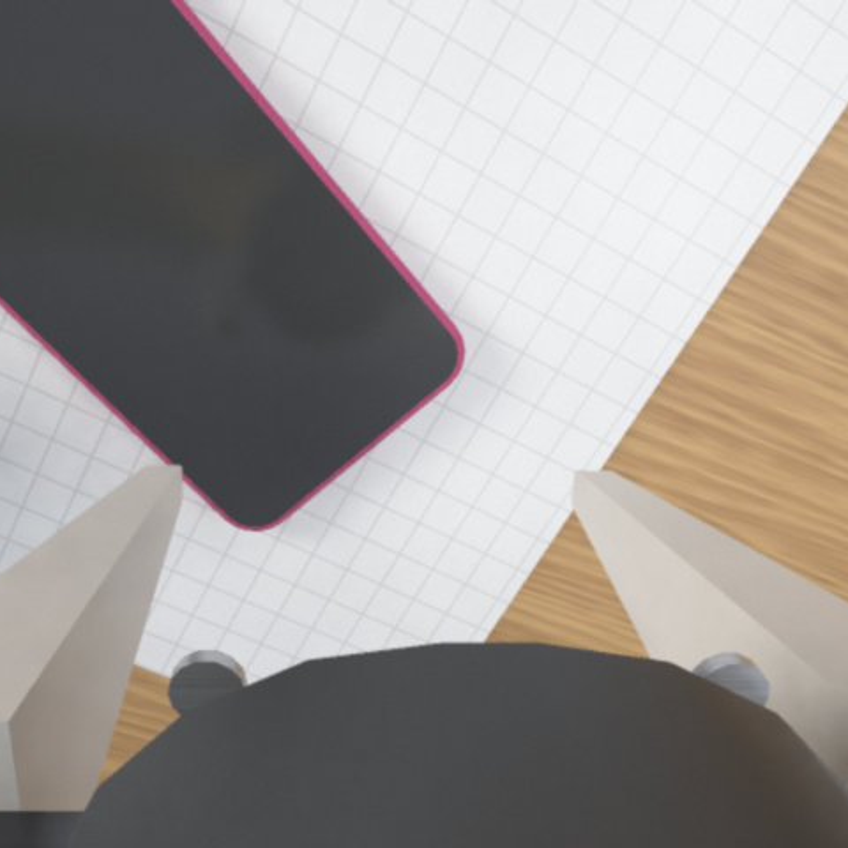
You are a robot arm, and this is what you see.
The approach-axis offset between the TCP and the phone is 57 millimeters.
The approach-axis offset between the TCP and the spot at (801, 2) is 68 millimeters.
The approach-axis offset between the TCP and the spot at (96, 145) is 56 millimeters.
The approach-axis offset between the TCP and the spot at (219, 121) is 57 millimeters.
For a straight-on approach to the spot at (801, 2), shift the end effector 95 millimeters right and 82 millimeters up.
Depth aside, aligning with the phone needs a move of 50 millimeters left and 37 millimeters up.
